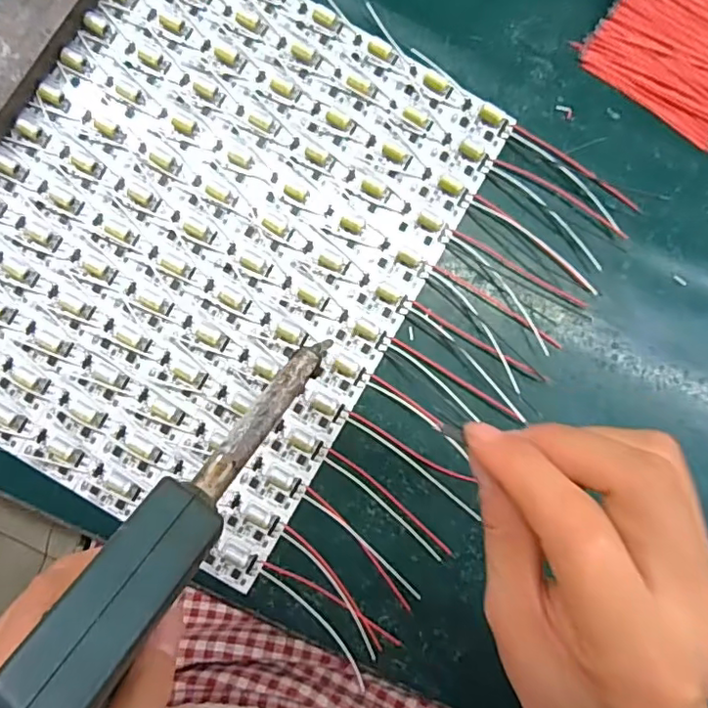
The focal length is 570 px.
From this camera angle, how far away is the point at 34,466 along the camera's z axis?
28.3cm

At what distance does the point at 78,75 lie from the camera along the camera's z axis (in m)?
0.28

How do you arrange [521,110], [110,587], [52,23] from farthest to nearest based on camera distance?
[521,110]
[52,23]
[110,587]

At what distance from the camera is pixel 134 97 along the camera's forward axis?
281 millimetres

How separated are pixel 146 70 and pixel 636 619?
0.31 metres

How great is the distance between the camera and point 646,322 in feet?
1.09

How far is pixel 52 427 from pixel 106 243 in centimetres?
10.1

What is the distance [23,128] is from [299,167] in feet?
0.48

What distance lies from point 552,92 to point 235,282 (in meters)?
0.20

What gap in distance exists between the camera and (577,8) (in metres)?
0.32

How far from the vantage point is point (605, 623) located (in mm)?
180

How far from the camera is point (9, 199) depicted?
10.83 inches

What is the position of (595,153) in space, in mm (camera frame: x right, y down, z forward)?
(128, -111, 324)

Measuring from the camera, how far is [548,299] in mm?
320

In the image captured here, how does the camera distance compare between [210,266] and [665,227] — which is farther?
[665,227]

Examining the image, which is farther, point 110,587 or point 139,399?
point 139,399

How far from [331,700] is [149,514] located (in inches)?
8.61

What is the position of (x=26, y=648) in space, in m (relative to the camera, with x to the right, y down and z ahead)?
(-0.093, 0.083, 0.156)

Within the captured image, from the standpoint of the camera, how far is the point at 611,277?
0.33 meters

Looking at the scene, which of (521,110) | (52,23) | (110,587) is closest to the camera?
(110,587)

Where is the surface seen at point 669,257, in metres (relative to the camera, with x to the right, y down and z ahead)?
(0.166, -0.054, 0.331)

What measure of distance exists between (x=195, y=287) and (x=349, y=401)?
0.10m
